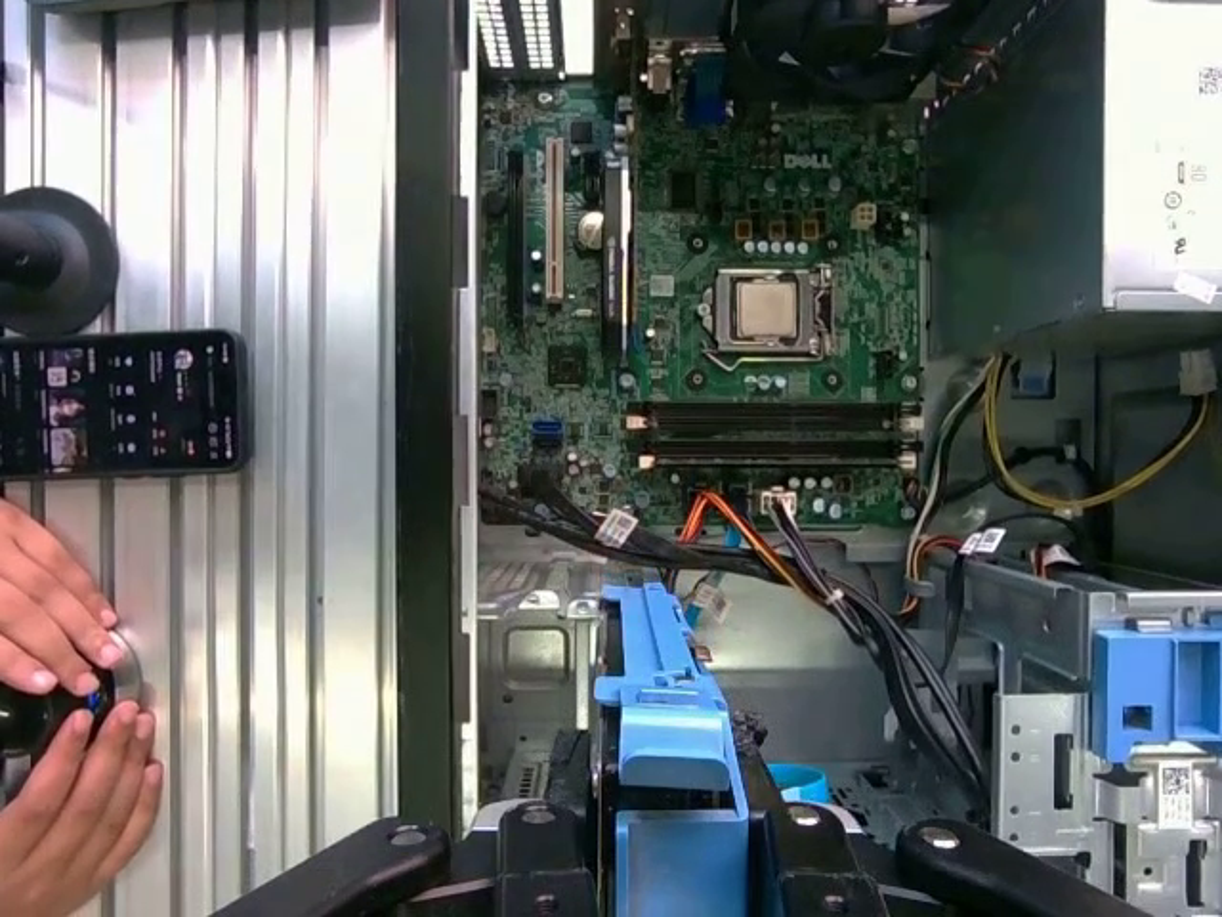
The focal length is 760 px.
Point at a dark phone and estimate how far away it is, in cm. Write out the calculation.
Position in the image: (96, 405)
Opposite edges: (121, 335), (125, 474)
Size in the image = sqrt((125 - 121)^2 + (474 - 335)^2) = 139 px
True size ≈ 7.7 cm
Depth = focal length * true size / size in the image = 760 * 7.7 / 139 = 42.1 cm
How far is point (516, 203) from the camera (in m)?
0.409
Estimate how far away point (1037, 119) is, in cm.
32.0
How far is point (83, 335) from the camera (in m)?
0.414
